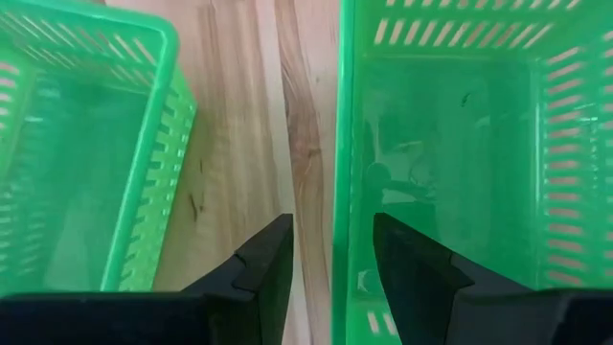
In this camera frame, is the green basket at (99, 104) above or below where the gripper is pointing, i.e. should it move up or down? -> up
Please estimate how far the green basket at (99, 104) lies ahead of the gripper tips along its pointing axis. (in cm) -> 5.9
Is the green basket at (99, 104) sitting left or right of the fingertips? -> left
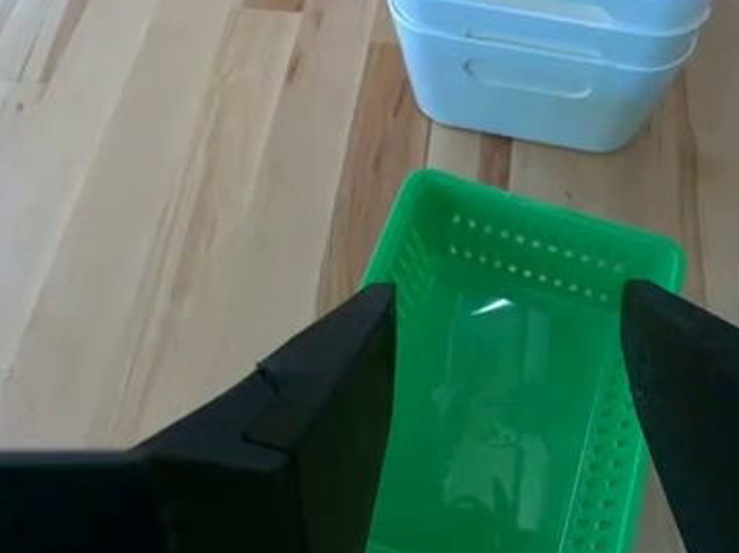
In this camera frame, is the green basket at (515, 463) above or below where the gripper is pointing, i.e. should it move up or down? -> down
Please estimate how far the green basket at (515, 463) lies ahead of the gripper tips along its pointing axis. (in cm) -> 13.0
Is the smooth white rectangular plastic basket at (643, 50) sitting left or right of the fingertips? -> right
